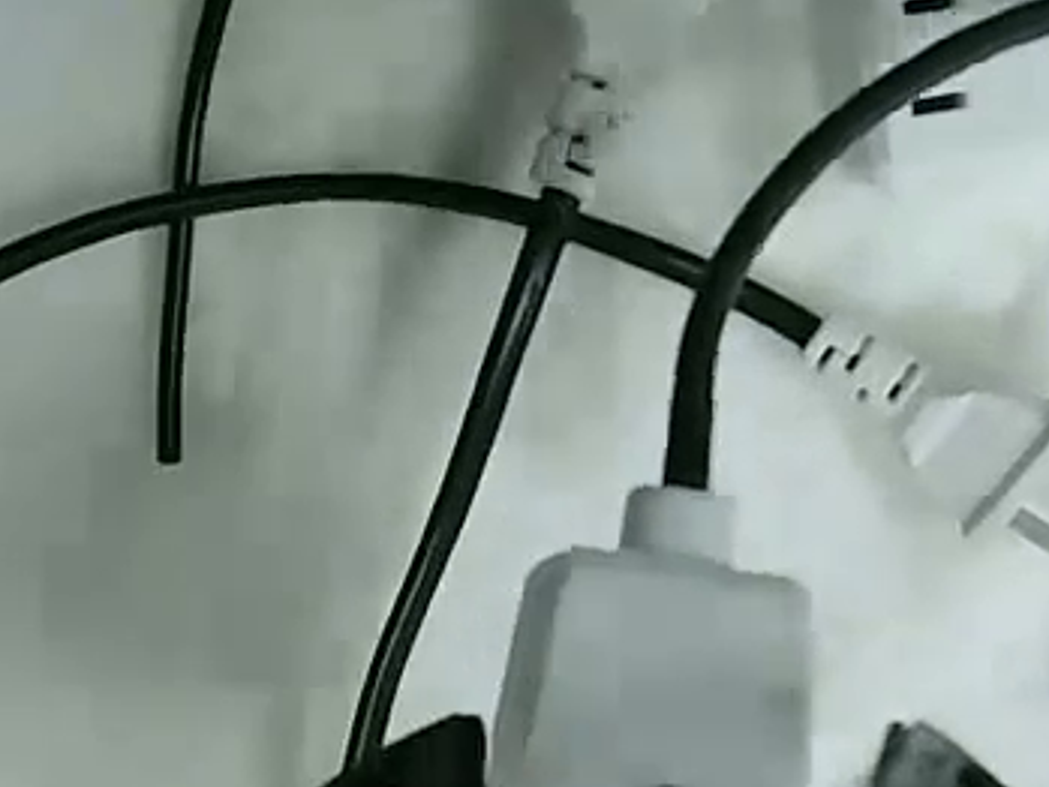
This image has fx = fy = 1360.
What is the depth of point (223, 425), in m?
0.207
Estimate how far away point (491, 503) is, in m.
0.210
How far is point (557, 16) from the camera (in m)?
0.193
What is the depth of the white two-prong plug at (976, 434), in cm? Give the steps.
Actual size: about 2.0 cm
Endpoints: (950, 514), (991, 388)
Size in pixels = sqrt((991 - 950)^2 + (514 - 388)^2) = 133 px
Distance = focal length * actual size / size in pixels = 1360 * 2.0 / 133 = 20.5 cm
